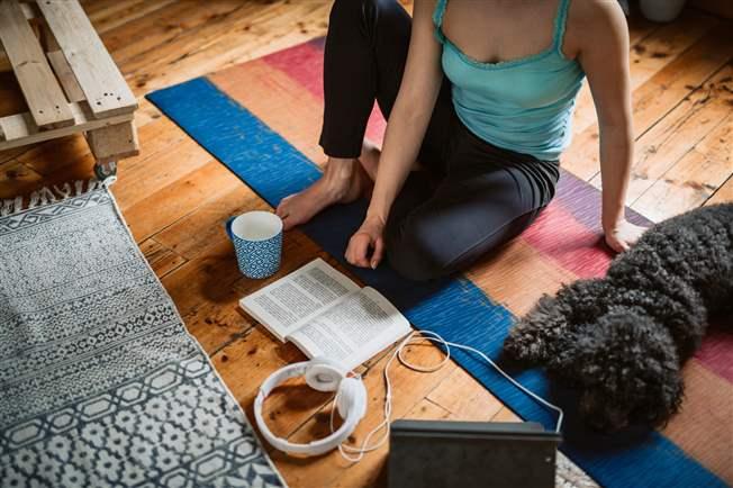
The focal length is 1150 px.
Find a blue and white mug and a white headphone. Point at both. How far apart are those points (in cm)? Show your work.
Blue and white mug: pixel (256, 242), depth ≈ 165.9 cm
White headphone: pixel (319, 382), depth ≈ 156.0 cm
Gap in the image plane ≈ 21.3 cm
Depth gap = 165.9 − 156.0 = 9.9 cm
Distance = √(gap in the image plane² + depth gap²) = √(21.3² + 9.9²) = 23.5 cm
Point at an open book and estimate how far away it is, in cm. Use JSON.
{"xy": [327, 314], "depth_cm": 165.0}
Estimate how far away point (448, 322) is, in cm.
166.2
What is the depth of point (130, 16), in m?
2.395
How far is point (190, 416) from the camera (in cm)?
153.0
